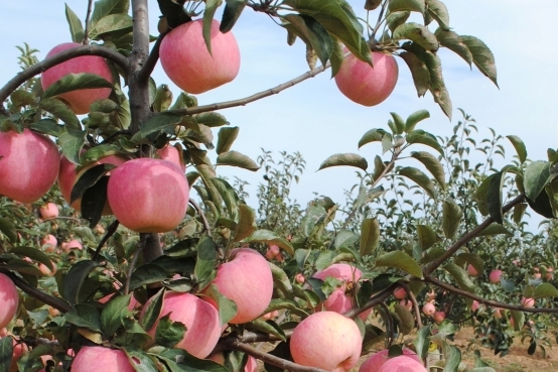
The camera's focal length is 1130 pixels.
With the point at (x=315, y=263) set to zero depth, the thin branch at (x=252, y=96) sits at -0.167 metres.
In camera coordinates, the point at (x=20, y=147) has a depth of 1.058 metres.
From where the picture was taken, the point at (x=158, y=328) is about 1.046 metres away.
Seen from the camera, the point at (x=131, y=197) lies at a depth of 1.024 metres.
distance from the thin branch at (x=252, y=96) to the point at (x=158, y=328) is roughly 0.237 metres
